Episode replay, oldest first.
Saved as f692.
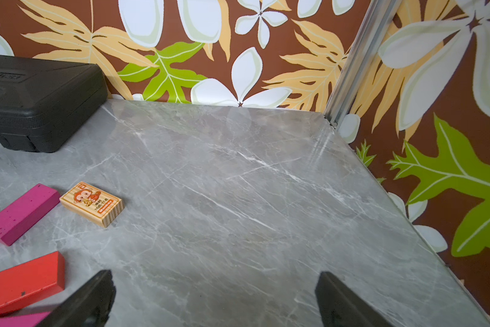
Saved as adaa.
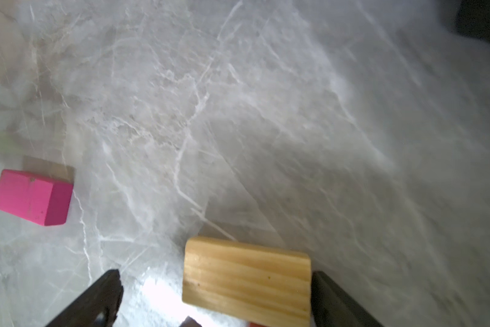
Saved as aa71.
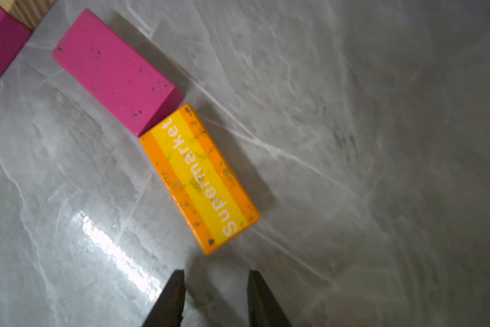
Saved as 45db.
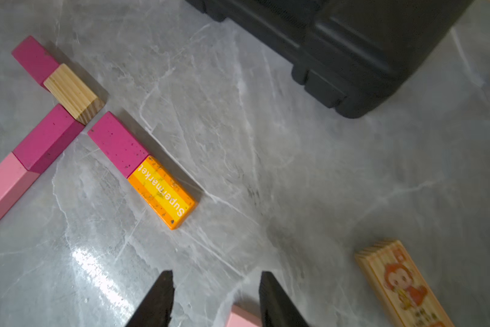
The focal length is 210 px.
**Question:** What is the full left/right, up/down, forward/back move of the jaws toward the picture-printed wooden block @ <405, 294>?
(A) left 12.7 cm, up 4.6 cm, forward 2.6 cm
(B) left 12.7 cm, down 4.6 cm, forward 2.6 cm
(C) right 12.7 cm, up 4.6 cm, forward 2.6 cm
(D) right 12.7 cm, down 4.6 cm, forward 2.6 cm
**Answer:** (D)

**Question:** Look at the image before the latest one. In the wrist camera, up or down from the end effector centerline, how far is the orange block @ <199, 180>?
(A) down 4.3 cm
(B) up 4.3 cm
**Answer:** (B)

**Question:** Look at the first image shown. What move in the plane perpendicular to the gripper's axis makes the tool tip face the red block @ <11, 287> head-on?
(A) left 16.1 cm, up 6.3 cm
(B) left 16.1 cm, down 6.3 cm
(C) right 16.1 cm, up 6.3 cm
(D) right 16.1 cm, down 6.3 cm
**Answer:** (B)

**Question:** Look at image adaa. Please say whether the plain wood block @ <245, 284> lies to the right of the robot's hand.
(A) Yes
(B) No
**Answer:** (A)

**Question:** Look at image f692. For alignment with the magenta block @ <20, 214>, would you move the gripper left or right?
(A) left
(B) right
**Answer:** (A)

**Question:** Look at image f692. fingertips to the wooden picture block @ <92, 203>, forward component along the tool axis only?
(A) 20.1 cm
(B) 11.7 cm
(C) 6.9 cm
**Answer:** (B)

